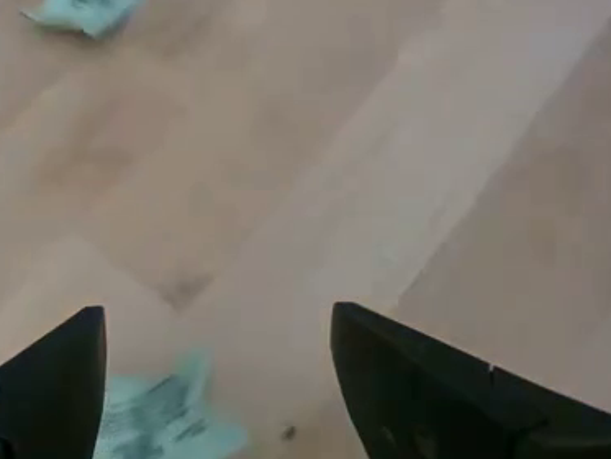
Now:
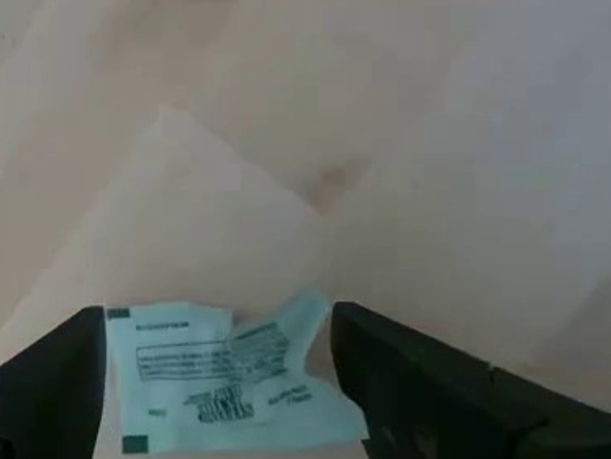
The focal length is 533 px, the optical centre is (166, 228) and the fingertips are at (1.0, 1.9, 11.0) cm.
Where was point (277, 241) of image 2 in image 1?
[146, 330]
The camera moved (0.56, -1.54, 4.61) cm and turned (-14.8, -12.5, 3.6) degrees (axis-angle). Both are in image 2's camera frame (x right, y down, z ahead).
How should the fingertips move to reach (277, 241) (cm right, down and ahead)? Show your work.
Match in image 1: (146, 330)
Lens distortion: small
Without the rotation = (146, 330) rotated by (14.8, 12.5, -3.6) degrees = (265, 188)
Shift in y = 188 - 241 = -53 px
Pixels from centre = 188 - 228 = -40 px
Depth = (focal length · move down - pixels from centre · move ahead) / shift = (533 · (-1.54) - (-40) · 4.61) / (-53) = (-820.82 - (-184.4)) / (-53) = -636.42 / (-53) = 12.0 cm
Right of the camera = (x - centre x) · depth / focal length = (277 - 166) · 12.0 / 533 = 2.5 cm
Down from the camera = (y - centre y) · depth / focal length = (241 - 228) · 12.0 / 533 = 0.3 cm
Offset = (right, down, depth) - fingertips = (2.5, 0.3, 12.0) - (1.0, 1.9, 11.0) = (1.5, -1.6, 1.0) cm
Would closing now pinch that exact spot? no
